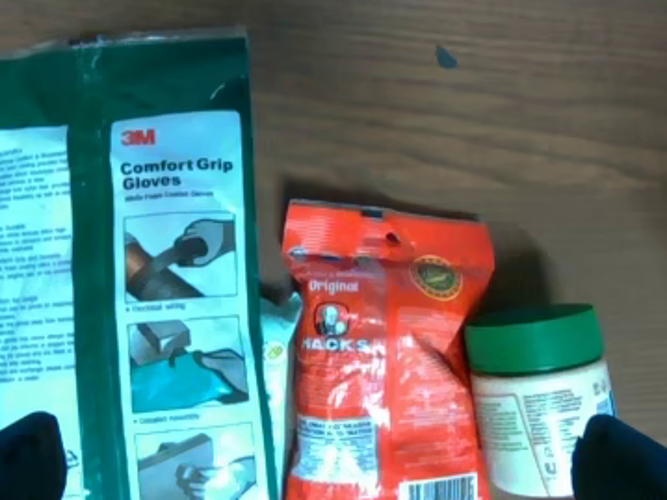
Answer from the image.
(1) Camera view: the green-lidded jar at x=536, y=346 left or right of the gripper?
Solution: right
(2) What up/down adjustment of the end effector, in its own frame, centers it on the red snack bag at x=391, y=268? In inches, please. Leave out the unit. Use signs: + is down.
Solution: 3.0
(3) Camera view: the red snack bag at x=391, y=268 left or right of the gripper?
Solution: right
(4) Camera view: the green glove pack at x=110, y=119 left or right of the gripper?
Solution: left
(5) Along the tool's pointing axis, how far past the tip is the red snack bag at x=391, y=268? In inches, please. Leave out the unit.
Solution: 7.6
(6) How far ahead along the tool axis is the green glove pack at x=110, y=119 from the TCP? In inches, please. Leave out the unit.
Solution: 8.1
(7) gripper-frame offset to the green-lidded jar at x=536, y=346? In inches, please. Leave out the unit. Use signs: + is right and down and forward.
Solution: (4.1, 3.9, 6.3)
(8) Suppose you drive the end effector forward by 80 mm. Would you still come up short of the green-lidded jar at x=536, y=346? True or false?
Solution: true
